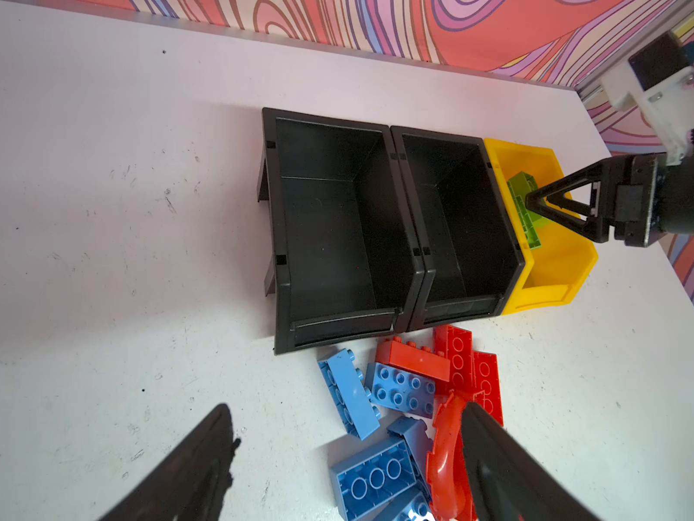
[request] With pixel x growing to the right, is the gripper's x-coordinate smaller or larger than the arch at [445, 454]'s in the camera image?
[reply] smaller
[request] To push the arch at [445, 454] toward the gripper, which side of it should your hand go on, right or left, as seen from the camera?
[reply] right
